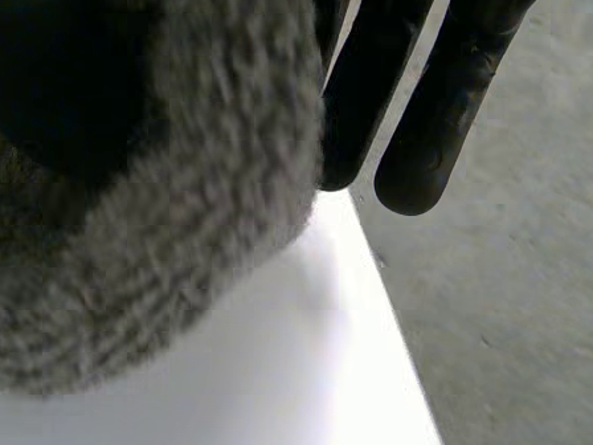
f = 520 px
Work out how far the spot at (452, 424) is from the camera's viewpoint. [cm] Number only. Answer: 68.3
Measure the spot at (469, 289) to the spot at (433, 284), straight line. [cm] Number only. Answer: 4.0
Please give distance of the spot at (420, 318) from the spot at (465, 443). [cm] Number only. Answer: 21.0
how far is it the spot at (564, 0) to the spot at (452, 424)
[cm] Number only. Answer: 49.8
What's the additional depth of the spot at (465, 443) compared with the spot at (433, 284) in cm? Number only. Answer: 11.0
